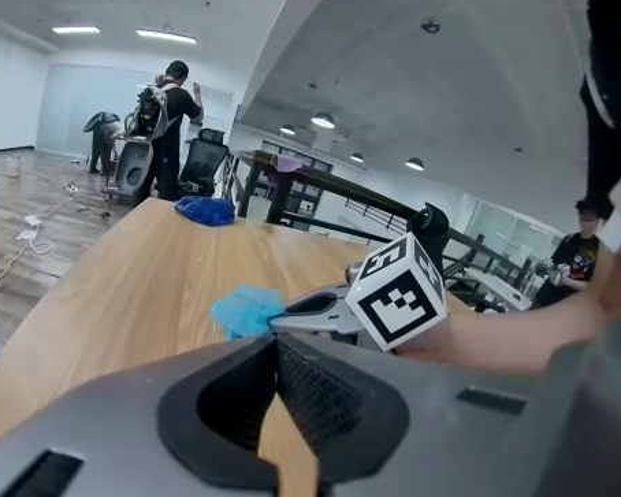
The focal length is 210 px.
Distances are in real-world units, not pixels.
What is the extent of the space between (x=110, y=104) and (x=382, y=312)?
20.443ft

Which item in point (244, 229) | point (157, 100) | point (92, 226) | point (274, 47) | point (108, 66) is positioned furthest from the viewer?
point (108, 66)

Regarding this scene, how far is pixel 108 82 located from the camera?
2484 millimetres

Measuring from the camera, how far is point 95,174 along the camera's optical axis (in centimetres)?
236.5

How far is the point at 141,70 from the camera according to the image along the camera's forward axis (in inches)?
107.74

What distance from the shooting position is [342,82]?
3.906m

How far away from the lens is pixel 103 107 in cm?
267.4

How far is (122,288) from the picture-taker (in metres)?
0.231

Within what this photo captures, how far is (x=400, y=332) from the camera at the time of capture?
0.573 feet

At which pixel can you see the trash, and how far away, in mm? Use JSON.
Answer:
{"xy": [244, 310], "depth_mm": 253}

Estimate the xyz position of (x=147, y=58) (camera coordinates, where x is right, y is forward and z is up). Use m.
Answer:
(-3.494, 2.644, 4.357)

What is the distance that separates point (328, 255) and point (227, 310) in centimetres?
53.9

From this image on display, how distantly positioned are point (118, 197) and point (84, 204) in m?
0.545

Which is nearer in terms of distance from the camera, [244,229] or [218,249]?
[218,249]

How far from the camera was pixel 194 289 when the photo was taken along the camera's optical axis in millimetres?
315

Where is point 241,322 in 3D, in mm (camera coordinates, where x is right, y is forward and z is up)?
(-85, 247, -95)

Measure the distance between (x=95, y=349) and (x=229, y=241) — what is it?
418 mm

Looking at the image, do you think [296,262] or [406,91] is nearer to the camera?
[296,262]
